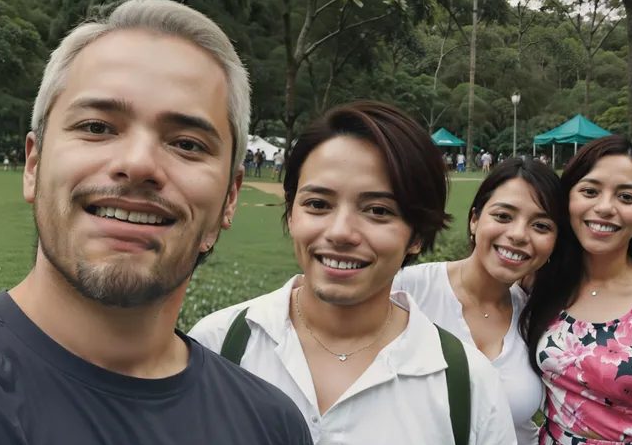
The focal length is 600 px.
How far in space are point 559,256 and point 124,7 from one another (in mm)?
2128

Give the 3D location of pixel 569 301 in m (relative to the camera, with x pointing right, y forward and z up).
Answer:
(1.08, 2.58, -0.34)

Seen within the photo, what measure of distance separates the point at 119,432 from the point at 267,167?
28.7m

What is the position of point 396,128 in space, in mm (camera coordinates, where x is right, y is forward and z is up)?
(234, 1760, 273)

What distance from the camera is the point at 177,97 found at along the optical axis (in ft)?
4.07

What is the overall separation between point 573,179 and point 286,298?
1.49 meters

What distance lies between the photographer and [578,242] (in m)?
2.64

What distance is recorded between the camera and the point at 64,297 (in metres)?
1.16

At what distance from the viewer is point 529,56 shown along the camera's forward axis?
110 feet

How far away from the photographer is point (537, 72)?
34248 millimetres

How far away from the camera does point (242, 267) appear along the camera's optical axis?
5.69 m

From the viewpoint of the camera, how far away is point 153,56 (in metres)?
1.25

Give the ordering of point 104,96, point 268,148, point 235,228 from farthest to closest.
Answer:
1. point 268,148
2. point 235,228
3. point 104,96

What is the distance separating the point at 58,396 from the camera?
3.44ft

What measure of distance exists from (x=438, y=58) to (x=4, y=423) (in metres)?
27.4

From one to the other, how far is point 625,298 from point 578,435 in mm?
576

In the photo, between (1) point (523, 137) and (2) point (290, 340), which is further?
(1) point (523, 137)

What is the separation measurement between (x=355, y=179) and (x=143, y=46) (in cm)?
72

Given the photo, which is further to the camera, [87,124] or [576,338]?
[576,338]

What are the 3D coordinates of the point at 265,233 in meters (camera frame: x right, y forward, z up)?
(-0.58, 6.98, -0.13)

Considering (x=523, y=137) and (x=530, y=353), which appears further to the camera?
(x=523, y=137)

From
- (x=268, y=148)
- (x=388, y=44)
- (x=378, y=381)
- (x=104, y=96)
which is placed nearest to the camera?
(x=104, y=96)

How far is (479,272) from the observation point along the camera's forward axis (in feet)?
8.65
